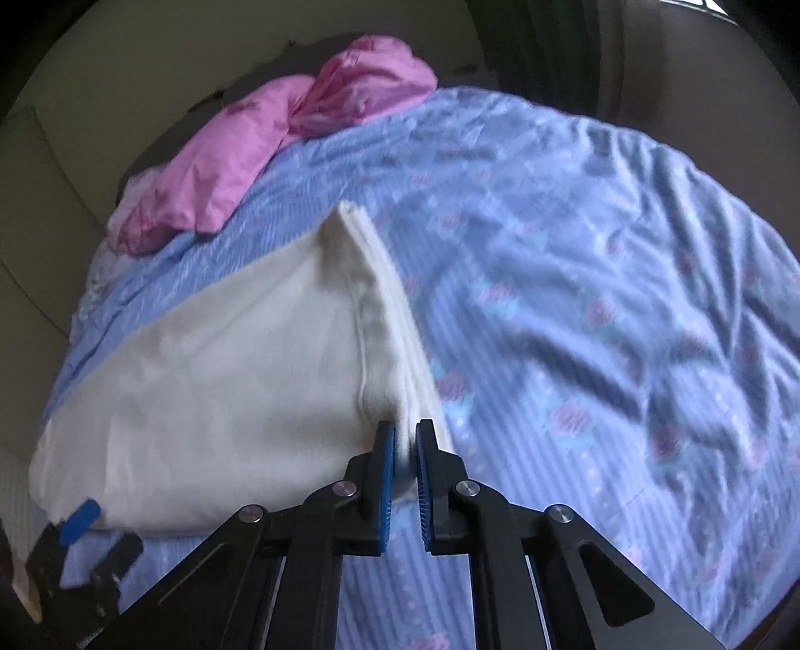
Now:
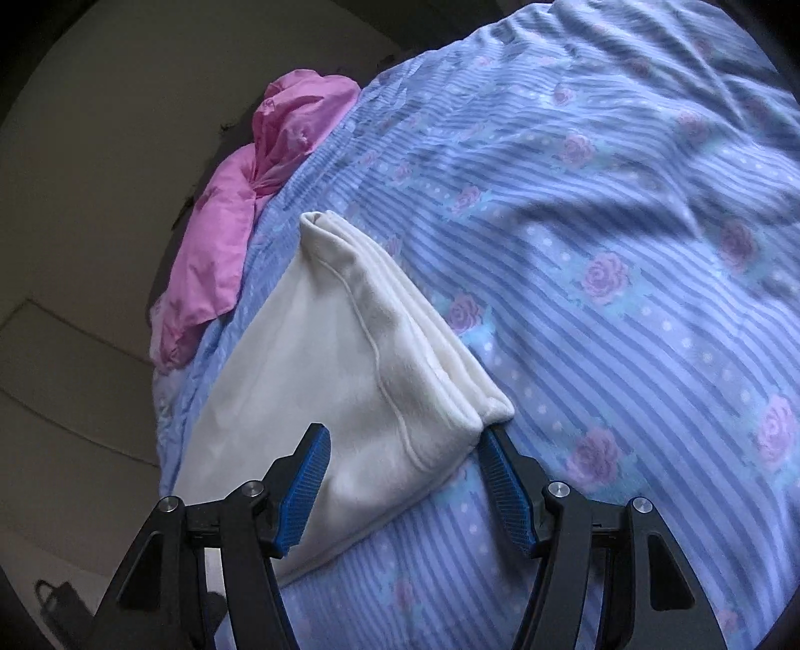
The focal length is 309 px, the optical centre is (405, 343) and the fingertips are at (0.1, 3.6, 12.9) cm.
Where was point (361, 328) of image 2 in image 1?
[358, 350]
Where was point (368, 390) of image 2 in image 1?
[345, 408]
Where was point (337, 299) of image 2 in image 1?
[340, 304]
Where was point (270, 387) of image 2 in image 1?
[239, 349]
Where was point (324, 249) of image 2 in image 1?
[348, 252]
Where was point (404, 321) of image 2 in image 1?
[402, 369]
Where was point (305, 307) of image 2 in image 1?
[301, 291]
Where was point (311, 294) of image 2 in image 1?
[313, 282]
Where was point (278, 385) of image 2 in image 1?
[248, 352]
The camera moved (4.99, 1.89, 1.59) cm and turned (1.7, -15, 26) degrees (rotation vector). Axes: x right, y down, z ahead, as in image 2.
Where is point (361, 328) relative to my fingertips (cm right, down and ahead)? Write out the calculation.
In image 1: (358, 350)
Lens distortion: small
With the camera's turn undone = (358, 350) rotated by (-1.7, 15, -26) degrees = (447, 361)
Parallax in x = 447 - 361 = 86 px
Pixels from centre = 447 - 405 = 42 px
Depth = (focal length * move right - pixels from centre * move ahead) / parallax = (309 * 4.99 - 42 * 1.59) / 86 = (1541.91 - 66.78) / 86 = 1475.13 / 86 = 17.2 cm
Right of the camera = (x - centre x) * depth / focal length = (361 - 405) * 17.2 / 309 = -2.4 cm
Down from the camera = (y - centre y) * depth / focal length = (328 - 343) * 17.2 / 309 = -0.8 cm
From the fingertips = (right, down, depth) - fingertips = (-2.4, -0.8, 17.2) - (0.1, 3.6, 12.9) = (-2.5, -4.4, 4.3) cm
If I closed now, would that point be between the fingertips? no
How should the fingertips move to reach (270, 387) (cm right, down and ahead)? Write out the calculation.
In image 1: (239, 349)
Lens distortion: large, but it has little effect on this depth
With the camera's turn undone = (239, 349) rotated by (-1.7, 15, -26) degrees = (348, 406)
Parallax in x = 348 - 270 = 78 px
Pixels from centre = 348 - 405 = -57 px
Depth = (focal length * move right - pixels from centre * move ahead) / parallax = (309 * 4.99 - (-57) * 1.59) / 78 = (1541.91 - (-90.63)) / 78 = 1632.54 / 78 = 20.9 cm
Right of the camera: about -9.8 cm
Down from the camera: about 3.2 cm
From the fingertips = (right, down, depth) - fingertips = (-9.8, 3.2, 20.9) - (0.1, 3.6, 12.9) = (-9.9, -0.4, 8.0) cm
If I closed now, would that point be between the fingertips? no
